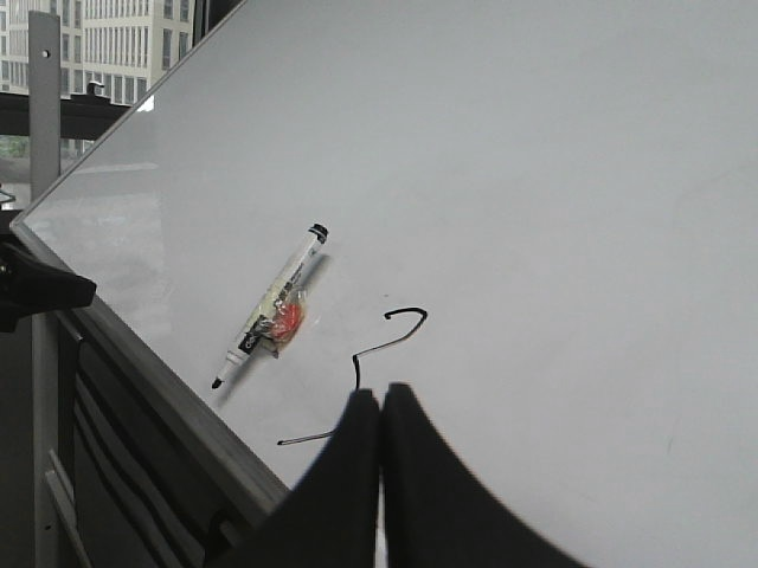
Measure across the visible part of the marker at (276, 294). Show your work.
Physical size ≈ 13.5 cm
Edge pixels: (218, 386), (321, 225)
Size in pixels = √((321 - 218)² + (386 - 225)²) = 191 px
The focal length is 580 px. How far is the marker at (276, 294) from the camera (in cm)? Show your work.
Depth = focal length · physical size / size in pixels = 580 · 13.5 / 191 = 41.0 cm
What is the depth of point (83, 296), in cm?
47.1
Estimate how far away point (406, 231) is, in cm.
42.4
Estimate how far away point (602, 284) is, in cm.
32.0
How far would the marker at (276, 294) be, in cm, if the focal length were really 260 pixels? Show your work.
Depth = focal length · physical size / size in pixels = 260 · 13.5 / 191 = 18.4 cm
